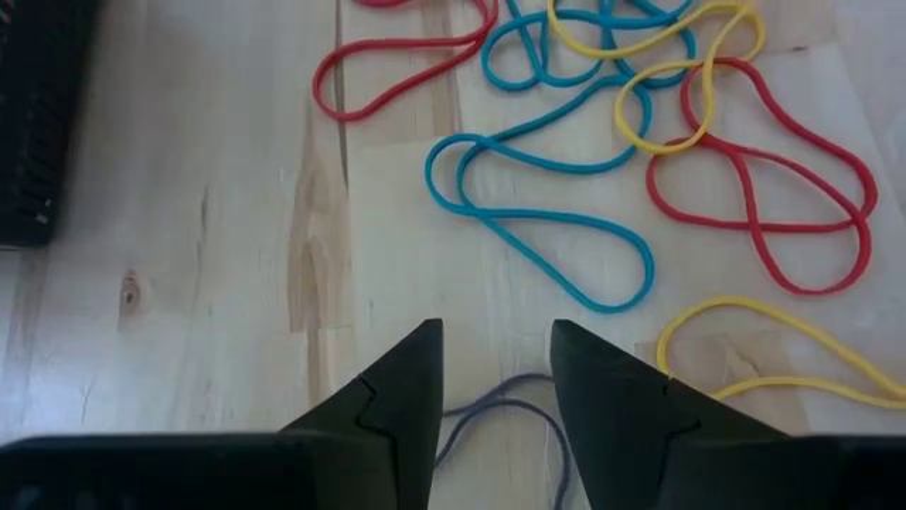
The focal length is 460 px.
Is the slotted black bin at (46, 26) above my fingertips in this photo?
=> Yes.
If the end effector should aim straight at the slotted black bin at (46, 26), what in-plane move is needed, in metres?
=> 0.164m to the left; 0.079m up.
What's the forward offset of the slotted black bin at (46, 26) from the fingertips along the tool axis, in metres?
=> Approx. 0.093m.
